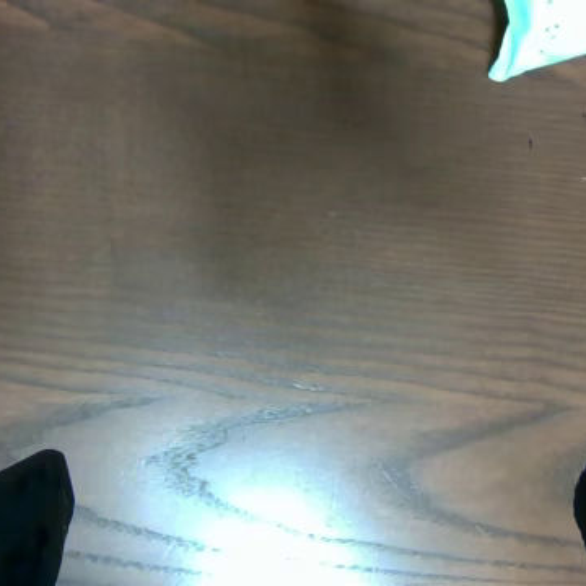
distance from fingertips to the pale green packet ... 29.5 centimeters
